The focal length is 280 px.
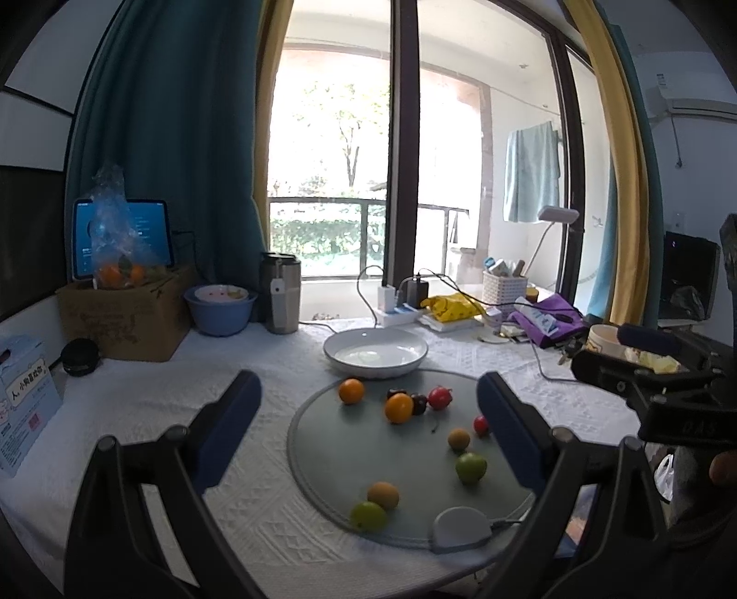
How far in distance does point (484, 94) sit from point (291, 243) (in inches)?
83.70

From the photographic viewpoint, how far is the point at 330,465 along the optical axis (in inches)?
9.89

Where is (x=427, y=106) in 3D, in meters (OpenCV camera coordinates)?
(0.497, -1.557, 1.887)

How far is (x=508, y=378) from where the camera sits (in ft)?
1.371

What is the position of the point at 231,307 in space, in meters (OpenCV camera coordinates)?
(-0.262, 0.019, 0.503)

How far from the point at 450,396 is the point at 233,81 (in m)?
0.683

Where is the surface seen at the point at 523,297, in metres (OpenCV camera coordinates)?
(0.416, 0.000, 0.663)

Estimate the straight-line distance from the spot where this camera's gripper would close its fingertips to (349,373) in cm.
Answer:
32.6

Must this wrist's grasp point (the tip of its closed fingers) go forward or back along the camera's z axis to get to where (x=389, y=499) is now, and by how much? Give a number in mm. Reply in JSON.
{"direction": "forward", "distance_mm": 63}

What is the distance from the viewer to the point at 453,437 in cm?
27.0

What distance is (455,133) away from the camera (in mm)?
2003

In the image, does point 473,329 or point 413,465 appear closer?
point 413,465

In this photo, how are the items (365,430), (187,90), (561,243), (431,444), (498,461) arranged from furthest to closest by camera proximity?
1. (561,243)
2. (187,90)
3. (365,430)
4. (431,444)
5. (498,461)

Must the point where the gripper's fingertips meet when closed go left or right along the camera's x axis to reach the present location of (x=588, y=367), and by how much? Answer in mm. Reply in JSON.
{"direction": "right", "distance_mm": 121}

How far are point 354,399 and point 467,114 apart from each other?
2.490 meters

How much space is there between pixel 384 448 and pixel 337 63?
4.982 ft

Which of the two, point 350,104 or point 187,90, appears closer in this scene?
point 187,90

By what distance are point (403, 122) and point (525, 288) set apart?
0.553m

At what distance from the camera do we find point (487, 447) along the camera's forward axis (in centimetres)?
26.9

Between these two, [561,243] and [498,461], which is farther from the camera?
[561,243]

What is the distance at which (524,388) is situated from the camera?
0.382 meters

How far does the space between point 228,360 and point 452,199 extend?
2249mm

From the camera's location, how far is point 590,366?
114 mm

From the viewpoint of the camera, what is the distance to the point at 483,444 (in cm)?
27.4

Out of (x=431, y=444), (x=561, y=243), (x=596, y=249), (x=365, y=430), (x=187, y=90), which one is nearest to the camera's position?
(x=431, y=444)

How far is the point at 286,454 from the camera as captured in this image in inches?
10.30

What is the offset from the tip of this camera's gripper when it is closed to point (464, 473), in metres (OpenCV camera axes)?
(0.093, 0.131, 0.086)
